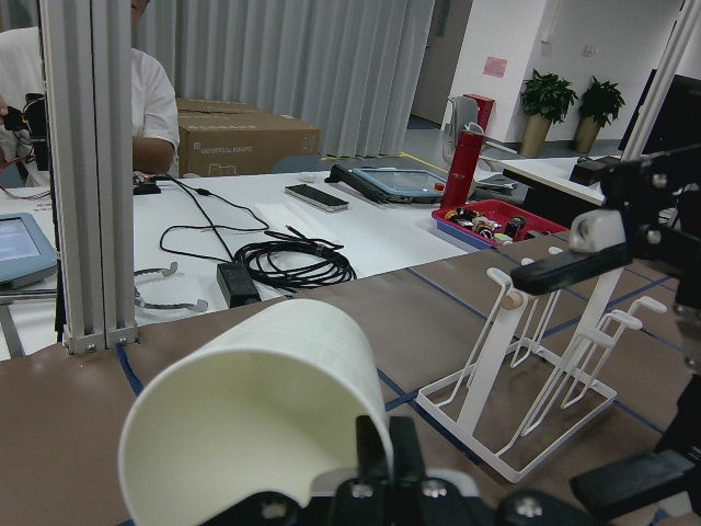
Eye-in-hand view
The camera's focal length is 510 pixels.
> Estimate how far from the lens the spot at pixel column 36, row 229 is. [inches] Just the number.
33.0
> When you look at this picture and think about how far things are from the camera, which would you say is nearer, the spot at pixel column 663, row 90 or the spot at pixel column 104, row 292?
spot at pixel column 104, row 292
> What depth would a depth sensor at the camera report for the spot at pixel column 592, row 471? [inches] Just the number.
8.2
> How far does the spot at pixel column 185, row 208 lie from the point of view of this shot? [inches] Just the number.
43.9
